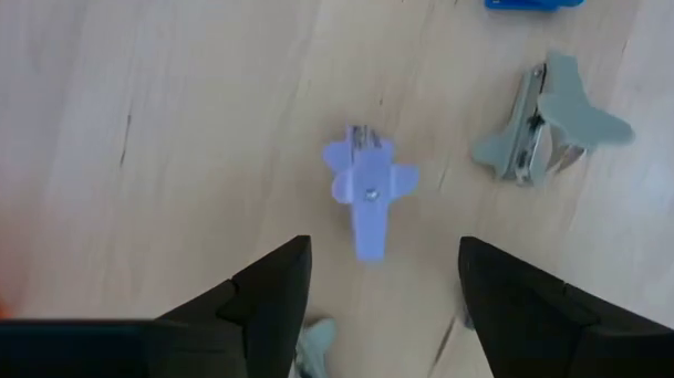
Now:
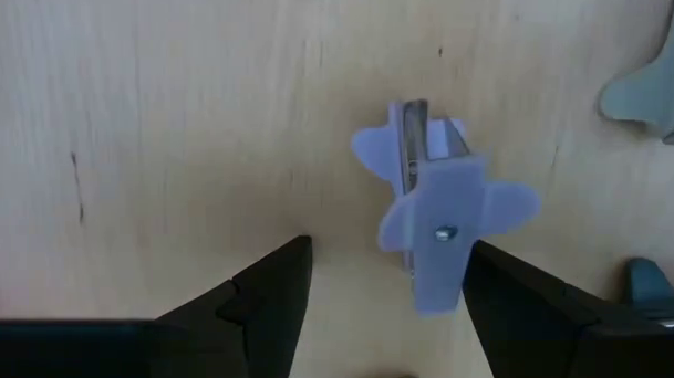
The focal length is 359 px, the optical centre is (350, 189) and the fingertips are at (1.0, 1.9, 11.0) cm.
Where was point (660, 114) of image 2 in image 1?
[500, 162]
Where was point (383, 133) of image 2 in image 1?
[343, 144]
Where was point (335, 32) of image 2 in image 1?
[319, 78]
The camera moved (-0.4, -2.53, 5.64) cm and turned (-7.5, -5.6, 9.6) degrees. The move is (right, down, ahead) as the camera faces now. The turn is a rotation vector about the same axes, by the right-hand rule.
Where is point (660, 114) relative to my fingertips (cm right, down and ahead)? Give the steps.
In image 1: (500, 162)
Lens distortion: small
Corrected for the turn = (500, 162) rotated by (7.5, 5.6, -9.6) degrees = (536, 82)
Shift in x = 536 - 660 = -124 px
Pixels from centre = 536 - 350 = 186 px
Depth = (focal length · move right - pixels from centre · move ahead) / shift = (359 · (-0.4) - 186 · 5.64) / (-124) = (-143.6 - 1049.04) / (-124) = -1192.64 / (-124) = 9.6 cm
Right of the camera = (x - centre x) · depth / focal length = (660 - 350) · 9.6 / 359 = 8.3 cm
Down from the camera = (y - centre y) · depth / focal length = (114 - 189) · 9.6 / 359 = -2.0 cm
Offset = (right, down, depth) - fingertips = (8.3, -2.0, 9.6) - (1.0, 1.9, 11.0) = (7.3, -3.9, -1.4) cm
Between the fingers? no
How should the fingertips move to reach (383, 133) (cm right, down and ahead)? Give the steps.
In image 1: (343, 144)
Lens distortion: small
Corrected for the turn = (343, 144) rotated by (7.5, 5.6, -9.6) degrees = (367, 94)
Shift in y = 94 - 133 = -39 px
Pixels from centre = 94 - 189 = -95 px
Depth = (focal length · move down - pixels from centre · move ahead) / shift = (359 · (-2.53) - (-95) · 5.64) / (-39) = (-908.27 - (-535.8)) / (-39) = -372.47 / (-39) = 9.6 cm
Right of the camera = (x - centre x) · depth / focal length = (383 - 350) · 9.6 / 359 = 0.9 cm
Down from the camera = (y - centre y) · depth / focal length = (133 - 189) · 9.6 / 359 = -1.5 cm
Offset = (right, down, depth) - fingertips = (0.9, -1.5, 9.6) - (1.0, 1.9, 11.0) = (-0.1, -3.4, -1.4) cm
Between the fingers? no
